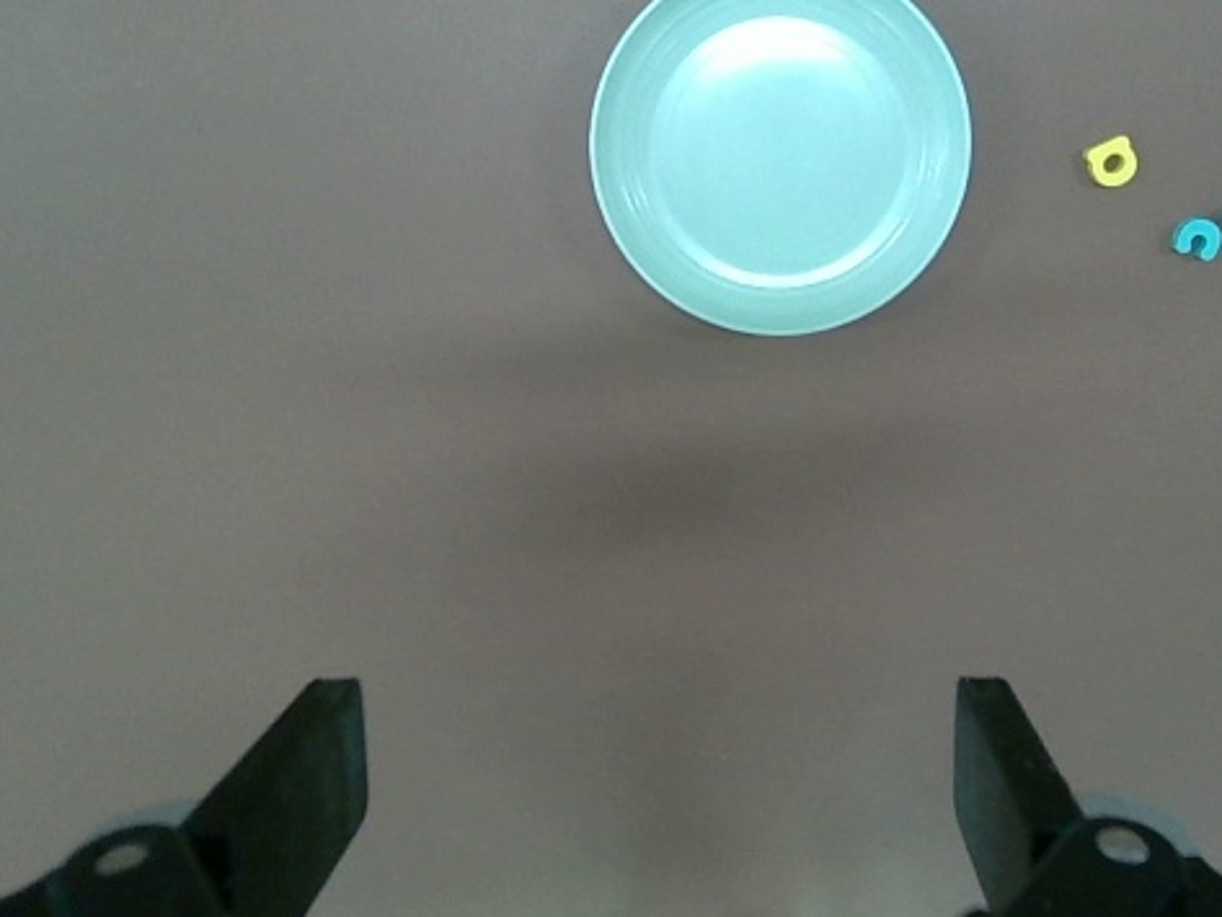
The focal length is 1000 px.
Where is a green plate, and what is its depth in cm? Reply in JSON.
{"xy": [778, 145], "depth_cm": 53.7}
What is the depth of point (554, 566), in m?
0.593
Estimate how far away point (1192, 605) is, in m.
0.605
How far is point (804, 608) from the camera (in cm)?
60.1
